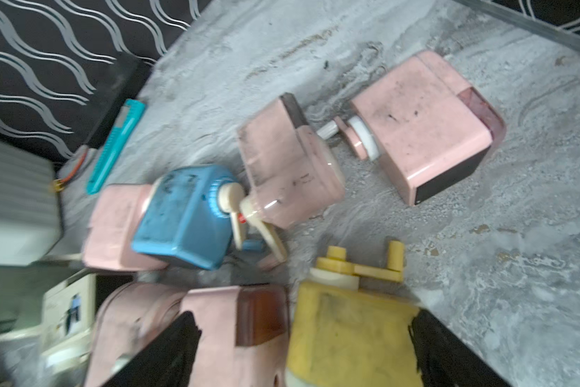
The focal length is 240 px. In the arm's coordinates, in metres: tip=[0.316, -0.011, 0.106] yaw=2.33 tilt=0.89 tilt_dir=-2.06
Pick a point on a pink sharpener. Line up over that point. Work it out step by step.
Pink sharpener: at (235, 349)
Going straight down, the gripper lands at: (339, 316)
Offset right in the image ≈ -0.066 m
Offset up in the image ≈ -0.020 m
Image right, in the arm's axes = (cos(yaw), sin(yaw)) = (cos(2.33), sin(2.33)) = (-0.688, 0.725)
Image up, in the arm's axes = (-sin(yaw), cos(yaw)) = (-0.725, -0.688)
Move = offset right × image right + offset up × image up = -0.066 × (-0.688, 0.725) + (-0.020) × (-0.725, -0.688) = (0.060, -0.034) m
Target = tip + move = (0.316, -0.011) + (0.060, -0.034) = (0.376, -0.045) m
Length of the move = √(0.060² + (-0.034)²) = 0.069 m
Already lined up (within 0.02 m)? 0.069 ≥ 0.02, so no
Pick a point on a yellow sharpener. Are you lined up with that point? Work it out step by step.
Yellow sharpener: at (353, 331)
Going straight down, the gripper lands at: (339, 316)
Offset right in the image ≈ 0.007 m
Offset up in the image ≈ -0.007 m
Image right, in the arm's axes = (cos(yaw), sin(yaw)) = (cos(2.33), sin(2.33)) = (-0.688, 0.725)
Image up, in the arm's axes = (-sin(yaw), cos(yaw)) = (-0.725, -0.688)
Move = offset right × image right + offset up × image up = 0.007 × (-0.688, 0.725) + (-0.007) × (-0.725, -0.688) = (0.000, 0.010) m
Target = tip + move = (0.316, -0.011) + (0.000, 0.010) = (0.316, -0.001) m
Length of the move = √(0.000² + 0.010²) = 0.010 m
Lined up (within 0.02 m)? 0.010 < 0.02, so yes
